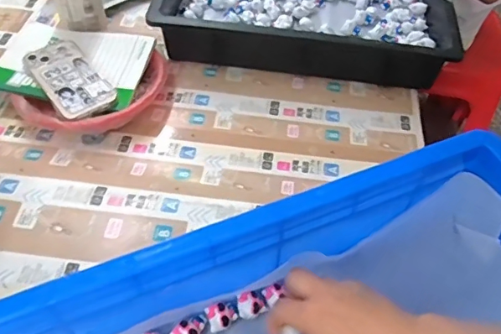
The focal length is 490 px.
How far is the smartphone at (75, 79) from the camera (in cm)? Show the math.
Edges: (42, 46), (99, 113)
Physical size parallel to the image plane ≈ 11.9 cm
Apparent size = √((99 − 42)² + (113 − 46)²) = 88 px
Distance = focal length × physical size ÷ apparent size = 490 × 11.9 ÷ 88 = 66.3 cm
